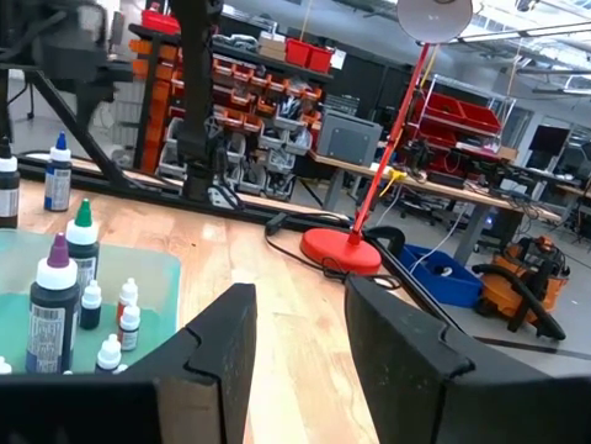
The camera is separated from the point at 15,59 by 0.342m.
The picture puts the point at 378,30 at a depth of 4.477m.
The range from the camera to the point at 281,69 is 2.134m.
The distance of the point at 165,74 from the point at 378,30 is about 2.991m.
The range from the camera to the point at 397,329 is 0.076m.
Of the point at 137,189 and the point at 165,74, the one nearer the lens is the point at 137,189.
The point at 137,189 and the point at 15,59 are 0.367m apart.
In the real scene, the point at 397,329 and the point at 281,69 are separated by 2.224m, point to point.
